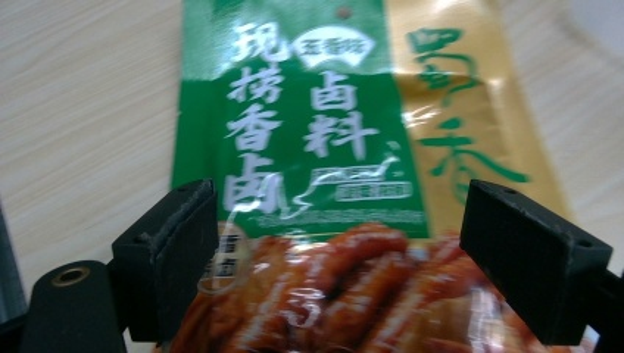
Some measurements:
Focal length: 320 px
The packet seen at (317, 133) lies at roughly 5.2 in from the camera.
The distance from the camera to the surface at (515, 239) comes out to 2.9 in.
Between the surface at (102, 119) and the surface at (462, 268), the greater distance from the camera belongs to the surface at (102, 119).
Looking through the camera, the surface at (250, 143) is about 5.2 in away.
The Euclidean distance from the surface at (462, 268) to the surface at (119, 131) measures 6.5 in.
